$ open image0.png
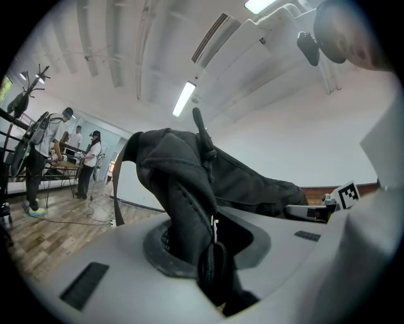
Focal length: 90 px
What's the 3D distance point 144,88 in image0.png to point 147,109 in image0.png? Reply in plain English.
The straight-line distance between point 144,88 in image0.png and point 147,109 in image0.png is 2.3 ft.
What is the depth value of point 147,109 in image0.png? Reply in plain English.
Seen from the camera, point 147,109 in image0.png lies at a depth of 8.9 ft.
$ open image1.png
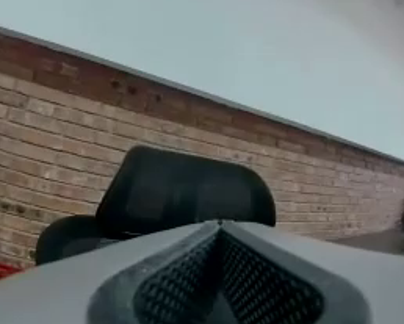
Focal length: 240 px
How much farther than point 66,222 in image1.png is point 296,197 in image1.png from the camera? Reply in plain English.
Compared with point 66,222 in image1.png, point 296,197 in image1.png is farther from the lens by 3.1 ft.
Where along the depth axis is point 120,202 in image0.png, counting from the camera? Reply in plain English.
The camera is separated from point 120,202 in image0.png by 7.1 ft.
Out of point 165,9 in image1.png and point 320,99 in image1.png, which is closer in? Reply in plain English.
Between point 165,9 in image1.png and point 320,99 in image1.png, the one more in the foreground is point 165,9 in image1.png.
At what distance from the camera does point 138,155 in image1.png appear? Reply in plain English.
Point 138,155 in image1.png has a depth from the camera of 1.4 ft.
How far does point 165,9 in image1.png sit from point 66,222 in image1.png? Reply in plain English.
Point 66,222 in image1.png and point 165,9 in image1.png sit about 2.7 ft from each other.
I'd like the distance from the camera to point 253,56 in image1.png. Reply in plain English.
The camera sees point 253,56 in image1.png at a depth of 3.2 ft.
